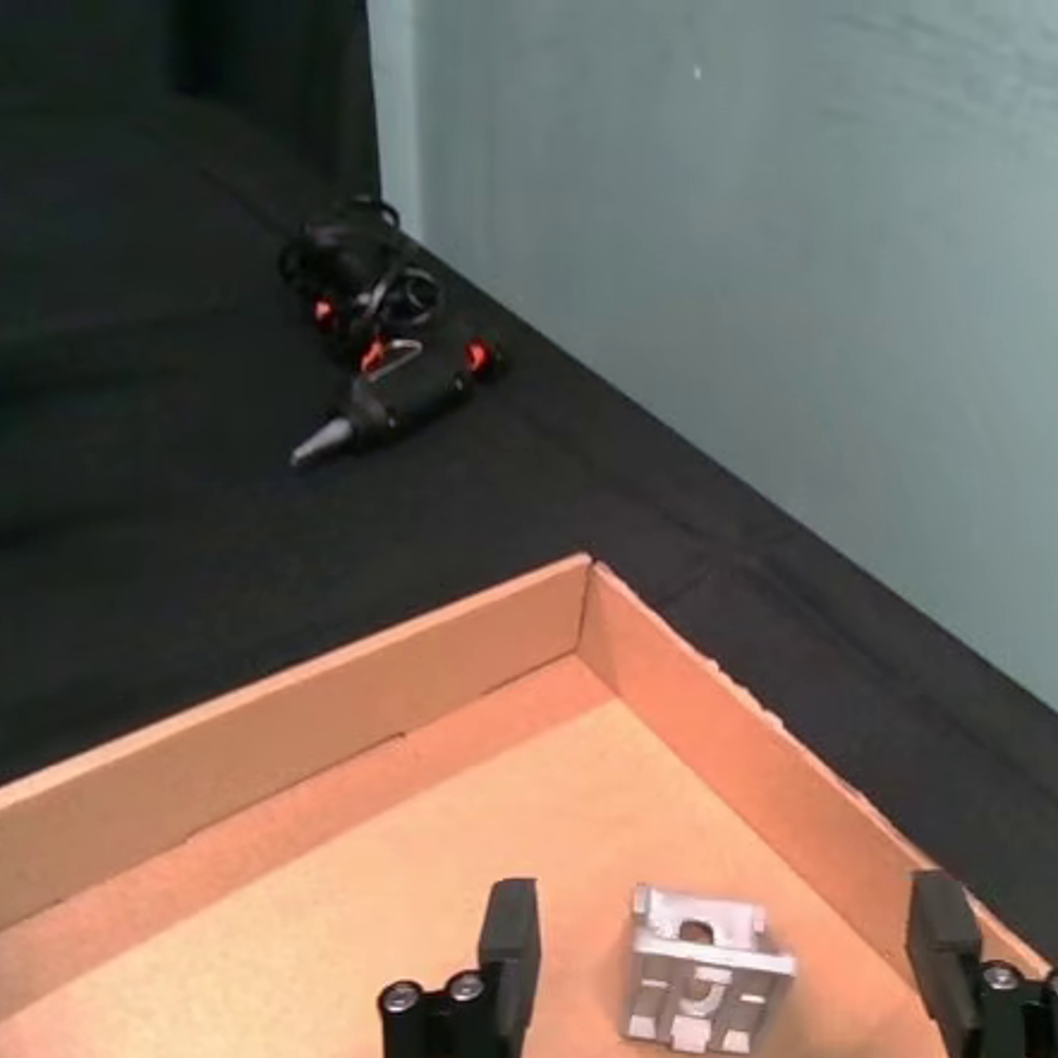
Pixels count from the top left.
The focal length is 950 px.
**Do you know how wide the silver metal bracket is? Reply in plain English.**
Side to side, the width of the silver metal bracket is about 3.4 centimeters.

